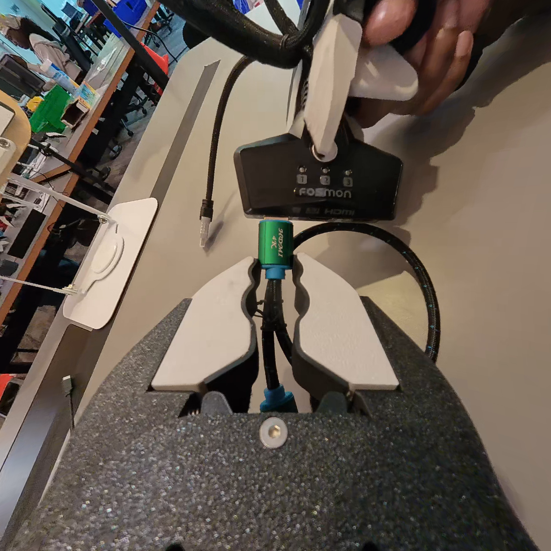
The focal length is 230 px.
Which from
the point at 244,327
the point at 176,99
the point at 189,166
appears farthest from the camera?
the point at 176,99

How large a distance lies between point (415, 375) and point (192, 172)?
404mm

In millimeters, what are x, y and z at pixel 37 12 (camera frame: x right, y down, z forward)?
(-4664, -5141, 4524)

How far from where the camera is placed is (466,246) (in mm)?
163

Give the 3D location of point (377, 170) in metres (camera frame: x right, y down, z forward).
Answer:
(0.060, -0.062, 0.137)

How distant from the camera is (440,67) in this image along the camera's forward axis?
5.91 inches

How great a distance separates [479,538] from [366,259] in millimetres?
171

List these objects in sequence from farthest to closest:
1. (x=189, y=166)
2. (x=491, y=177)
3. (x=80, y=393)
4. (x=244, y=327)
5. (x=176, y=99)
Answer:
(x=176, y=99) > (x=189, y=166) > (x=80, y=393) > (x=491, y=177) > (x=244, y=327)

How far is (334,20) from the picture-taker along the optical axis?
0.105 m

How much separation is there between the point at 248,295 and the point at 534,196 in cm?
20.3

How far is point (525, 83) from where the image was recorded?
0.182 m

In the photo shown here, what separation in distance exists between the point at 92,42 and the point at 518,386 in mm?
6340

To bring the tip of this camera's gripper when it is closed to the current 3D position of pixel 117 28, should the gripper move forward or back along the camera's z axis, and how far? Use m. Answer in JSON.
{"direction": "forward", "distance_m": 0.378}

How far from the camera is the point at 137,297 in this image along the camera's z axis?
12.78 inches

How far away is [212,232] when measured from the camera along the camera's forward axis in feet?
0.974

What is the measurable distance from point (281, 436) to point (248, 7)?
98.0 centimetres

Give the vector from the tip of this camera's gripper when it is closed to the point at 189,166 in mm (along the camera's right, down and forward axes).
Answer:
(-143, -172, 240)

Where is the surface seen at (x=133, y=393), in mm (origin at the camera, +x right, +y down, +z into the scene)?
(-37, 31, 61)

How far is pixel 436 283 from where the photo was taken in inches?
6.44

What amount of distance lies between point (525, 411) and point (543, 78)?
0.789ft

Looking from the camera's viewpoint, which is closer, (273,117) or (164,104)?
(273,117)

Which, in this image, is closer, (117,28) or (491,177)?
(491,177)

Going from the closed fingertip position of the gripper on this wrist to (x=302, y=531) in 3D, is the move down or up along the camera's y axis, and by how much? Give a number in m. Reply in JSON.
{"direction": "down", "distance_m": 0.052}

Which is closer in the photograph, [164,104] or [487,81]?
[487,81]

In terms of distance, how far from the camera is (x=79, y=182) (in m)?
1.565

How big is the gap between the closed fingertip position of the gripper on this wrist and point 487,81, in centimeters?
24.4

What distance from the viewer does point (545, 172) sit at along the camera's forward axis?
156mm
